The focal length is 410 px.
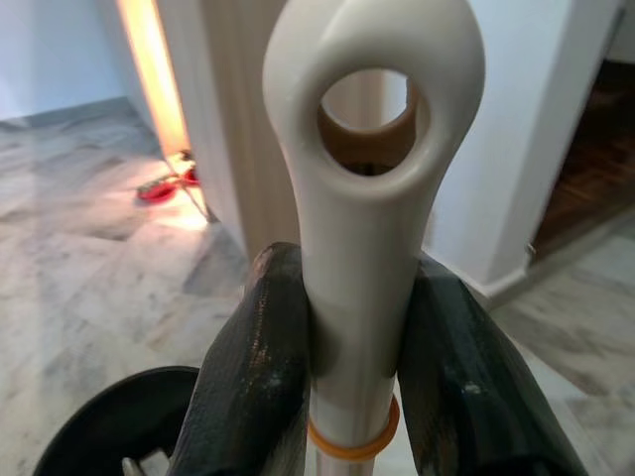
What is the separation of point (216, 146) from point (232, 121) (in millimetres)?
118

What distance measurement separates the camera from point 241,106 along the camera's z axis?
0.905 meters

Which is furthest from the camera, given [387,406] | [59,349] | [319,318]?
[59,349]

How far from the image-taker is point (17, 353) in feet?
3.317

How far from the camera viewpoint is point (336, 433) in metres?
0.097

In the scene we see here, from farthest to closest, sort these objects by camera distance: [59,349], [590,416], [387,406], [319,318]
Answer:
1. [59,349]
2. [590,416]
3. [387,406]
4. [319,318]

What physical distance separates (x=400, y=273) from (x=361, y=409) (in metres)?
0.040

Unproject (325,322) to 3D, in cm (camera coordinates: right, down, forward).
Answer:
(0.1, 1.6, 7.3)

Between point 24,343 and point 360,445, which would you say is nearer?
point 360,445

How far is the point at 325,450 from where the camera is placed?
99 mm

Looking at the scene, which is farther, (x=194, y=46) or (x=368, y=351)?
(x=194, y=46)

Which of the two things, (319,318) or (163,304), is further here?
(163,304)

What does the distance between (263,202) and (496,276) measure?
24.23 inches

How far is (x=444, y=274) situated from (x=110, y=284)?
131.2 cm

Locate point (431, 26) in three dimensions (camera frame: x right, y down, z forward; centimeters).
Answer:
(1.9, -3.7, 7.1)

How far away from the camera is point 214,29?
82.0 cm

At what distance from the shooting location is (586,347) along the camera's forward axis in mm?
961

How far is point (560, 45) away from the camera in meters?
0.709

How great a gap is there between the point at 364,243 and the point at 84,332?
47.42 inches

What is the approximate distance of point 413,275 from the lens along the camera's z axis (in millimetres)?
74

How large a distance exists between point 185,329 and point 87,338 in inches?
9.87

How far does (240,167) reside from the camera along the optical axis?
0.969m

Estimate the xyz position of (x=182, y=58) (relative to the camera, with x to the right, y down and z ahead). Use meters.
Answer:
(-0.353, -0.450, 1.012)
